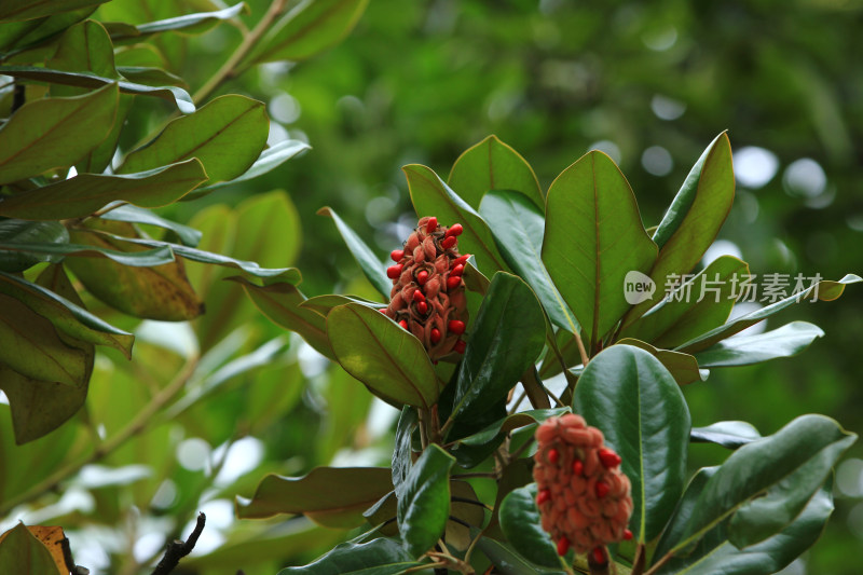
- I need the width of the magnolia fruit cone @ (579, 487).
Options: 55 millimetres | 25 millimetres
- 55 millimetres
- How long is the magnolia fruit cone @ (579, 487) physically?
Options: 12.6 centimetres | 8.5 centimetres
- 8.5 centimetres
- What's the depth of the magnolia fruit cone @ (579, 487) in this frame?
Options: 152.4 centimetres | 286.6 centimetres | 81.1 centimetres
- 81.1 centimetres
